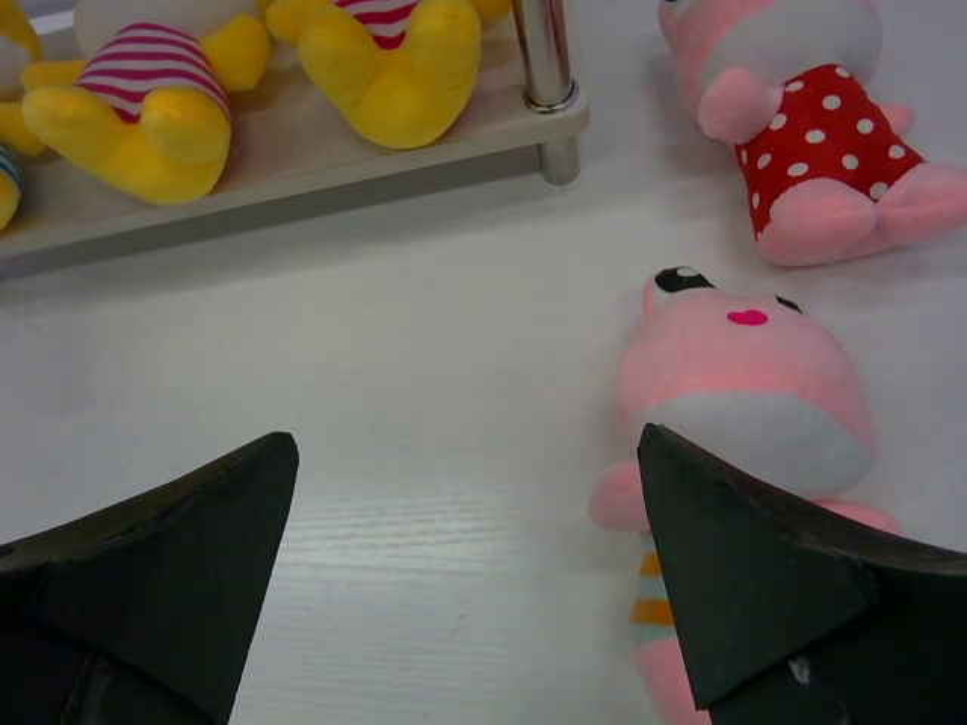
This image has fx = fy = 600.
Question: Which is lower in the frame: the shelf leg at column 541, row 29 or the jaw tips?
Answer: the jaw tips

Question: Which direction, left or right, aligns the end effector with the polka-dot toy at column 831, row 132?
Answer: right

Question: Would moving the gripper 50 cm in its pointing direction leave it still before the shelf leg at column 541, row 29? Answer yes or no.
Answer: no

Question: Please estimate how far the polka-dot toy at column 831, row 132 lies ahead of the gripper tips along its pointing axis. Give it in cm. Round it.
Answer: around 19 cm

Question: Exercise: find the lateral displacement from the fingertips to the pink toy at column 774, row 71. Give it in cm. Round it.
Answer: right: 15 cm

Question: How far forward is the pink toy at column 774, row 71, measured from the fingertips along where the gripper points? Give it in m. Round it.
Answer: around 0.22 m

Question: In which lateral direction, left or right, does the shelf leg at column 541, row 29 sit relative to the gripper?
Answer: right

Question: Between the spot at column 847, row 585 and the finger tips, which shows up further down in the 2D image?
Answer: the spot at column 847, row 585

